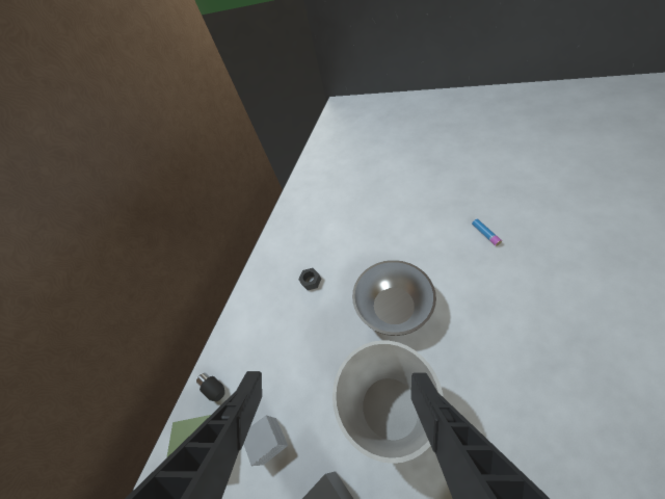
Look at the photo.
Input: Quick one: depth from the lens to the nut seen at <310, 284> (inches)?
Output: About 14.8 in.
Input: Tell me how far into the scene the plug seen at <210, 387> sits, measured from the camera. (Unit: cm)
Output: 31.7 cm or so.
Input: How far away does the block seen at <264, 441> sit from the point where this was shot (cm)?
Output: The camera is 26.7 cm from the block seen at <264, 441>.
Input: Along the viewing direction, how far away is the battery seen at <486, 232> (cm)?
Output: Depth: 37.1 cm.
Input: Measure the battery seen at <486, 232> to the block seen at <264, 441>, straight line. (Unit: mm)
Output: ~351 mm
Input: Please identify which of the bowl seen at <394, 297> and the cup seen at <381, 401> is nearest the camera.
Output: The cup is closest.
